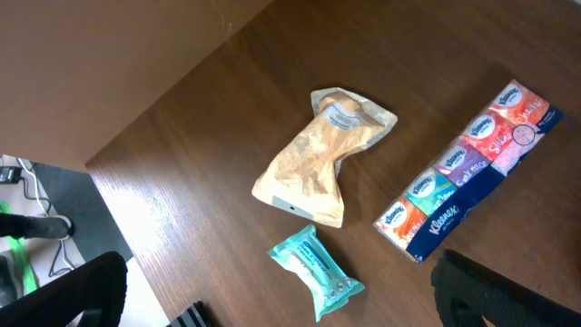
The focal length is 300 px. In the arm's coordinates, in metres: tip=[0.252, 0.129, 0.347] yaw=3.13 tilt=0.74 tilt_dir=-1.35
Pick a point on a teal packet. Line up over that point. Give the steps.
Teal packet: pixel (301, 254)
Spot straight below the gripper: (338, 249)
Offset right in the image ≈ -0.050 m
Offset up in the image ≈ -0.007 m
Image right, in the arm's axes = (cos(yaw), sin(yaw)) = (cos(3.13), sin(3.13)) = (-1.000, 0.012)
Image up, in the arm's axes = (-sin(yaw), cos(yaw)) = (-0.012, -1.000)
Move = offset right × image right + offset up × image up = -0.050 × (-1.000, 0.012) + (-0.007) × (-0.012, -1.000) = (0.050, 0.006) m
Target = tip + move = (0.252, 0.129) + (0.050, 0.006) = (0.302, 0.135) m
Distance to move = √(0.050² + 0.006²) = 0.050 m
Lined up before moving (within 0.02 m)? 0.050 ≥ 0.02, so no
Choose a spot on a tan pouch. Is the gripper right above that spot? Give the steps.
Tan pouch: pixel (295, 186)
Spot straight below the gripper: (338, 249)
Offset right in the image ≈ -0.060 m
Offset up in the image ≈ 0.090 m
Image right, in the arm's axes = (cos(yaw), sin(yaw)) = (cos(3.13), sin(3.13)) = (-1.000, 0.012)
Image up, in the arm's axes = (-sin(yaw), cos(yaw)) = (-0.012, -1.000)
Move = offset right × image right + offset up × image up = -0.060 × (-1.000, 0.012) + 0.090 × (-0.012, -1.000) = (0.059, -0.091) m
Target = tip + move = (0.252, 0.129) + (0.059, -0.091) = (0.311, 0.038) m
Distance to move = √(0.059² + (-0.091)²) = 0.108 m
Lined up (within 0.02 m)? 0.108 ≥ 0.02, so no
